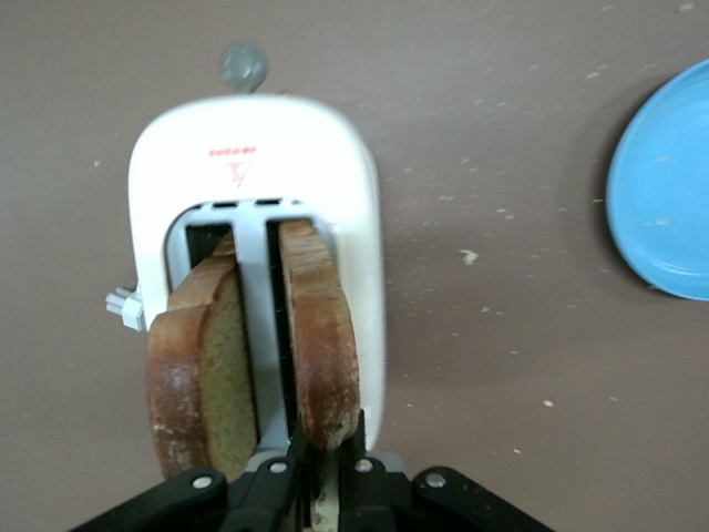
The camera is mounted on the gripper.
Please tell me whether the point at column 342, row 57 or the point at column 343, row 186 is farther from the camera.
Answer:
point at column 342, row 57
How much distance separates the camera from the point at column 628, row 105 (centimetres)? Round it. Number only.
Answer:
35
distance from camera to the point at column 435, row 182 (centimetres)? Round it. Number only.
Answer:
37
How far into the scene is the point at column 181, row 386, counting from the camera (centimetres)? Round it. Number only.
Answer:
16
